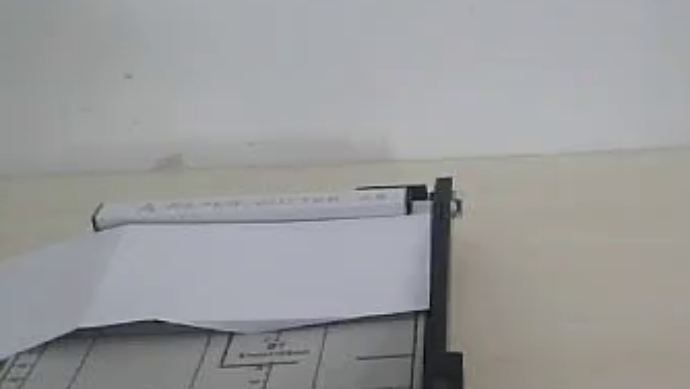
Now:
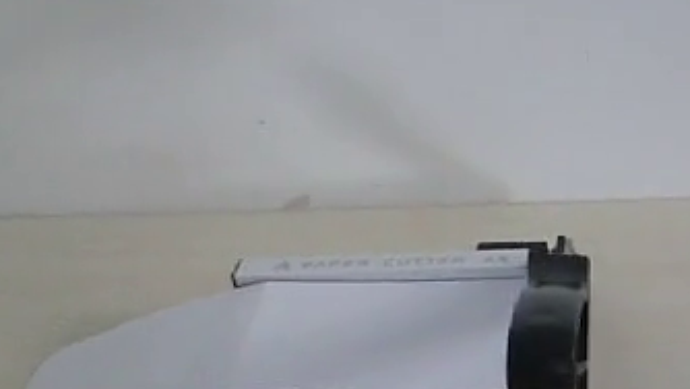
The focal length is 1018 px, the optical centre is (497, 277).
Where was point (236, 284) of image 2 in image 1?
[96, 227]
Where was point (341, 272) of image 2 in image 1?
[211, 212]
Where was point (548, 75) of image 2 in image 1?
[426, 25]
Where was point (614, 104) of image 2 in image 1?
[493, 55]
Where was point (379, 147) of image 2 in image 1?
[254, 102]
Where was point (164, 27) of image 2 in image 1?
out of view
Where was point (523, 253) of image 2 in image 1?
[401, 192]
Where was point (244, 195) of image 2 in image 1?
[112, 153]
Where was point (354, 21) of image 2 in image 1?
out of view
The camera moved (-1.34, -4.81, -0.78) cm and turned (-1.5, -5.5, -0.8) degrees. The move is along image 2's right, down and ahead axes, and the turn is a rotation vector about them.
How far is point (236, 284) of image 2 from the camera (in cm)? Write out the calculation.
Match in image 1: (96, 227)
Lens distortion: small
With the camera's turn undone = (96, 227) rotated by (1.5, 5.5, 0.8) degrees = (205, 198)
Disparity in y = 198 - 284 = -86 px
Pixels from centre = 198 - 277 = -79 px
Depth = (focal length * move down - pixels from centre * move ahead) / disparity = (1018 * (-4.81) - (-79) * (-0.78)) / (-86) = (-4896.58 - 61.62) / (-86) = -4958.2 / (-86) = 57.7 cm
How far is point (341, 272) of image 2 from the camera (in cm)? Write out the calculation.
Match in image 1: (211, 212)
Lens distortion: small
With the camera's turn undone = (211, 212) rotated by (1.5, 5.5, 0.8) degrees = (315, 184)
Disparity in y = 184 - 272 = -88 px
Pixels from centre = 184 - 277 = -93 px
Depth = (focal length * move down - pixels from centre * move ahead) / disparity = (1018 * (-4.81) - (-93) * (-0.78)) / (-88) = (-4896.58 - 72.54) / (-88) = -4969.12 / (-88) = 56.5 cm
